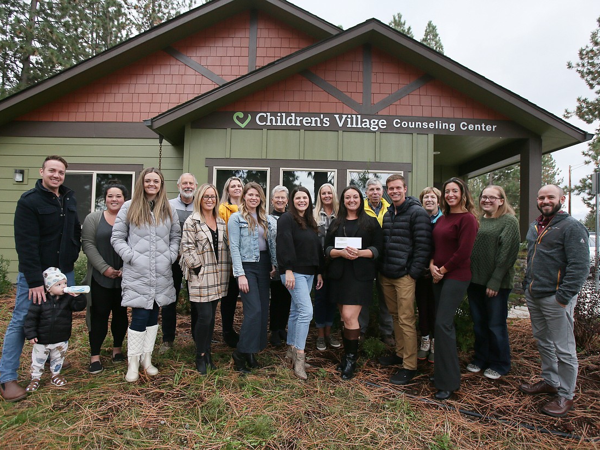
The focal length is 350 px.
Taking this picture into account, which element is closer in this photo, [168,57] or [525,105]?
[525,105]

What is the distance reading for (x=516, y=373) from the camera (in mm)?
3756

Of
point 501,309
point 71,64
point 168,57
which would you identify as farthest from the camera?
point 71,64

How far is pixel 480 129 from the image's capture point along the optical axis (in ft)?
23.6

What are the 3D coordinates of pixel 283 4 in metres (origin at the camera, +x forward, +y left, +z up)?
(8.13, 0.39, 5.08)

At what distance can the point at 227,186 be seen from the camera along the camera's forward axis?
13.7 ft

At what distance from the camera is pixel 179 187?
4130mm

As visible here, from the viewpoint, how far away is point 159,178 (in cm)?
349

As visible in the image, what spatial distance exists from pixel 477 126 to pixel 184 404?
7.15 metres

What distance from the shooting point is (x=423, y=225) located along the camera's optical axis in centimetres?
352

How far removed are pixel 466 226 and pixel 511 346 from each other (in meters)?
2.30

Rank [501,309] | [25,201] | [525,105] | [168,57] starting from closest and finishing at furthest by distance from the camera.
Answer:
[25,201] → [501,309] → [525,105] → [168,57]

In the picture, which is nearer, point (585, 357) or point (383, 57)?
point (585, 357)

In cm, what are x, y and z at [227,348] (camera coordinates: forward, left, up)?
(426, 87, -148)

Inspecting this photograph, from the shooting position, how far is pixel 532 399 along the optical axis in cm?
323

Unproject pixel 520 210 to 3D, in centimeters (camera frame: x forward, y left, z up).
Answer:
(741, -464, 31)

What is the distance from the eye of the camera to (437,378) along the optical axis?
3.25 meters

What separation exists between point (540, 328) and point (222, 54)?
8235 millimetres

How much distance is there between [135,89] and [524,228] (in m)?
9.11

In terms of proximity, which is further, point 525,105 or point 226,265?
point 525,105

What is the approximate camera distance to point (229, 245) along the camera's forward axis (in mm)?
3524

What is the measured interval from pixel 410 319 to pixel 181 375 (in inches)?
91.8

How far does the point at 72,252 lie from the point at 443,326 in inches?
140
